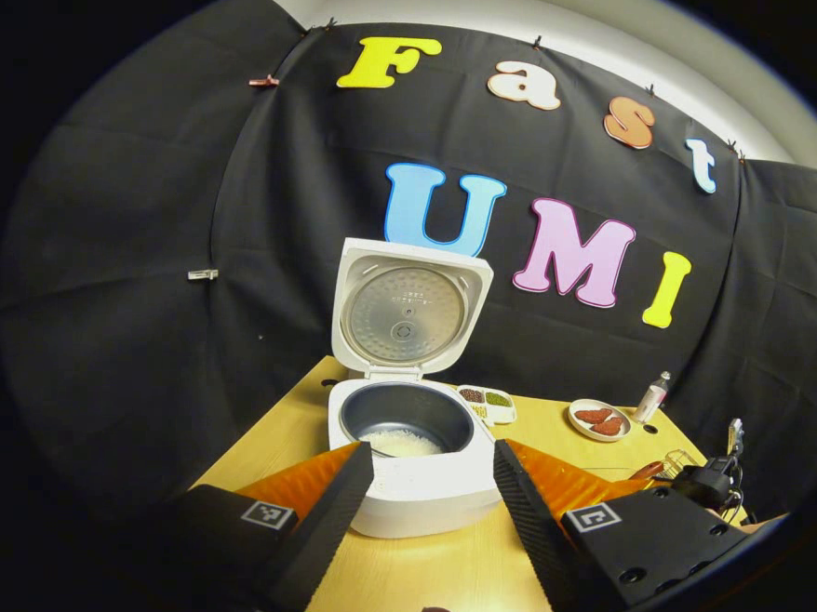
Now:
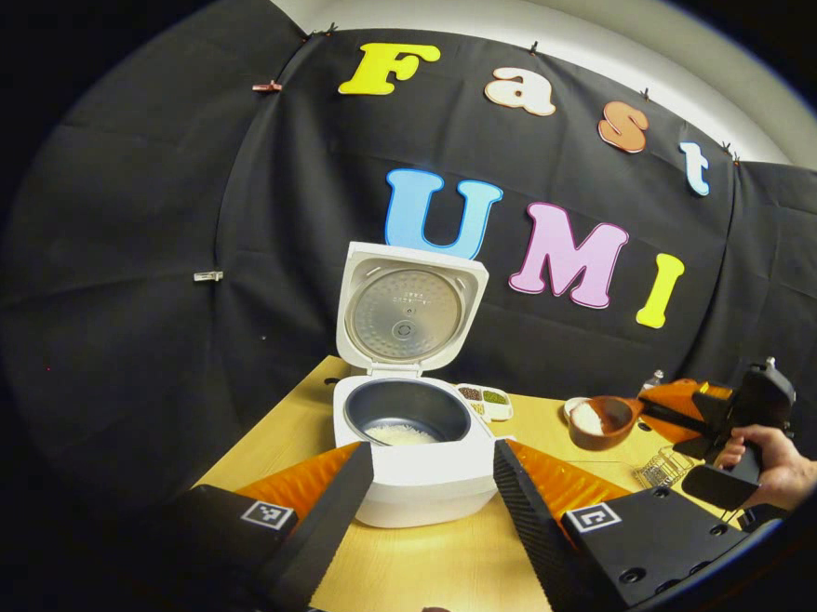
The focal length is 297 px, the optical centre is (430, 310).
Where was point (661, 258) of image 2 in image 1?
[667, 256]
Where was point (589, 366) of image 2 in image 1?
[594, 367]
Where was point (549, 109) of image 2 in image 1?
[554, 103]
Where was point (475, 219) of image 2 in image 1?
[477, 215]
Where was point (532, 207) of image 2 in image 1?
[537, 203]
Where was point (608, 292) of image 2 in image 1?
[614, 291]
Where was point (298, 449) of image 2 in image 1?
[295, 452]
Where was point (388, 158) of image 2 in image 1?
[388, 152]
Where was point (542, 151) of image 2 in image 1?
[547, 145]
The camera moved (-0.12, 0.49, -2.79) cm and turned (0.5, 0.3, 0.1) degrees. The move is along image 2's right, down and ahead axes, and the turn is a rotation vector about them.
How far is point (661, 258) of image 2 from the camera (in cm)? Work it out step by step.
Same point in image 1: (667, 256)
Lens distortion: too large to triangulate
Depth by eye ≈ 78.1 cm
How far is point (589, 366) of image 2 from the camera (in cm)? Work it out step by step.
Same point in image 1: (594, 367)
Lens distortion: too large to triangulate
Depth by eye ≈ 89.3 cm
